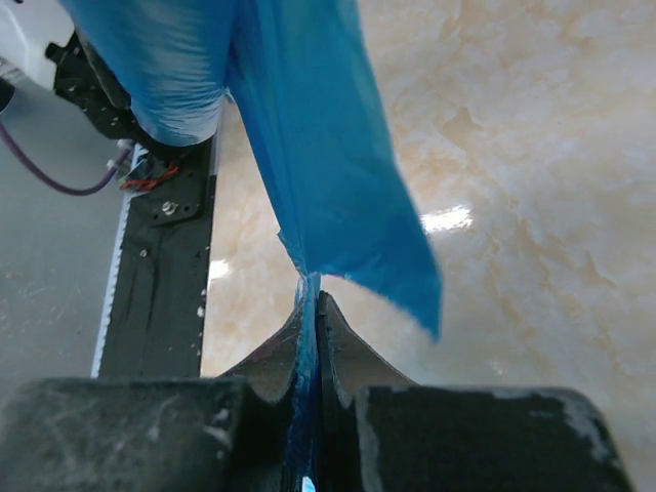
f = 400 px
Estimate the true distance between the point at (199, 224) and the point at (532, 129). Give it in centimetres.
The distance is about 30.9 cm.
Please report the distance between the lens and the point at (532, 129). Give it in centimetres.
Depth: 30.2 cm.
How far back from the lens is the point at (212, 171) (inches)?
I'd estimate 16.7 in.
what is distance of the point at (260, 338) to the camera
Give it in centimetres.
The camera is 33.3 cm from the point at (260, 338).
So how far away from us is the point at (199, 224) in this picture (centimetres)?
Somewhere near 40.3 cm.
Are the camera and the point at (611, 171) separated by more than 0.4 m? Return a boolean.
false
